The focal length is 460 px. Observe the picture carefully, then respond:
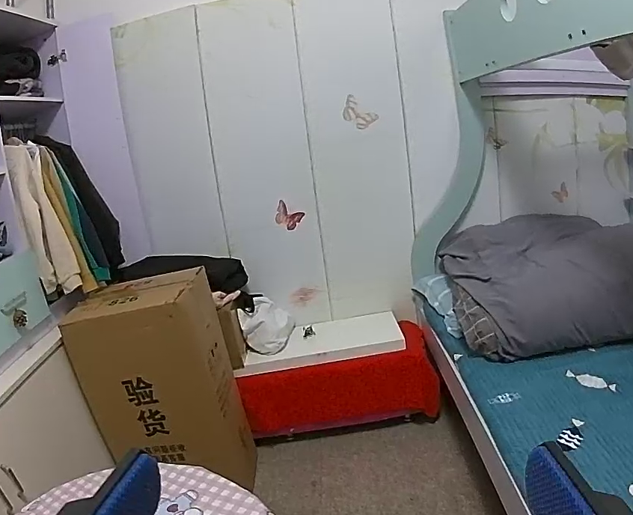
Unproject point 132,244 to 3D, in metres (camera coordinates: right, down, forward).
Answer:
(-0.794, -0.073, 1.894)

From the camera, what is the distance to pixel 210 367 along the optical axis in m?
1.398

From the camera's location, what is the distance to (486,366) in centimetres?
137.6

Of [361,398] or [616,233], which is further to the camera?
[361,398]

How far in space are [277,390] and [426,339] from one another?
2.180 feet

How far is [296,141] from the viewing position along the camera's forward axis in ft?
6.166

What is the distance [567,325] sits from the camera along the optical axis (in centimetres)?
130.9

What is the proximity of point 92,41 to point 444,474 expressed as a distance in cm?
225.3

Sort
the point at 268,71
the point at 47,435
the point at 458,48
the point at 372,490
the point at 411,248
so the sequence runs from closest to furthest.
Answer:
the point at 47,435, the point at 372,490, the point at 458,48, the point at 268,71, the point at 411,248

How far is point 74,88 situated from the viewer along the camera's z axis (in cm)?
169.7

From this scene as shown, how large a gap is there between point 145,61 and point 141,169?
48.1cm

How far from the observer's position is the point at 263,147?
1.884 meters

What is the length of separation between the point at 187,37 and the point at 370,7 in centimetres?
76.8

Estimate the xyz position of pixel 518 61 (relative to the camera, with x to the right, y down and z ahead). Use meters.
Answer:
(0.576, -0.596, 1.184)

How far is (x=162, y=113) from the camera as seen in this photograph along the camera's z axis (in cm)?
183.3

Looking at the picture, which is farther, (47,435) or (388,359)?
(388,359)

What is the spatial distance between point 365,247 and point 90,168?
1241 millimetres

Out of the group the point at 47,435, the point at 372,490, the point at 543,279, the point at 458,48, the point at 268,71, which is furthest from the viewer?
the point at 268,71

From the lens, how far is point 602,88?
1.760 meters

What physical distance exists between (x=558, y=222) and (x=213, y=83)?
61.47 inches

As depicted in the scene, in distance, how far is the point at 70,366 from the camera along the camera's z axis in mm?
1342

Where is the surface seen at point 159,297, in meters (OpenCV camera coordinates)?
(-0.471, 0.111, 1.328)

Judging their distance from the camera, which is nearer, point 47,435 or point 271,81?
point 47,435
